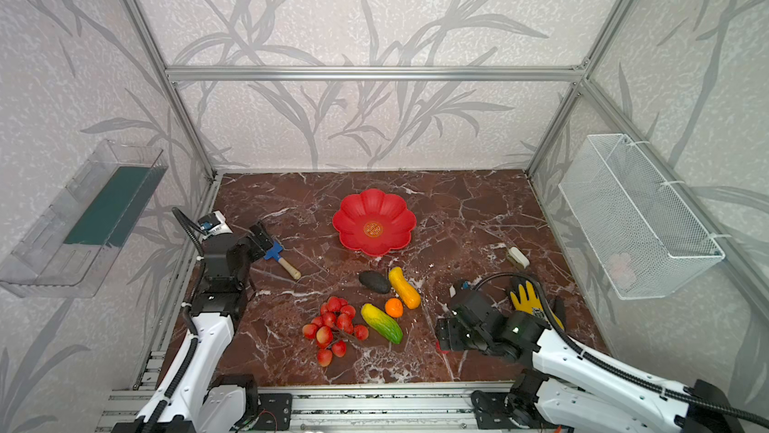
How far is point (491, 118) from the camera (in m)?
1.123
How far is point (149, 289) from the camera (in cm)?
93.0
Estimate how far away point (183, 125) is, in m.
1.069
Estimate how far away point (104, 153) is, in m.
0.773
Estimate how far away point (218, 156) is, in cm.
122.0
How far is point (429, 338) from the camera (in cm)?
86.3
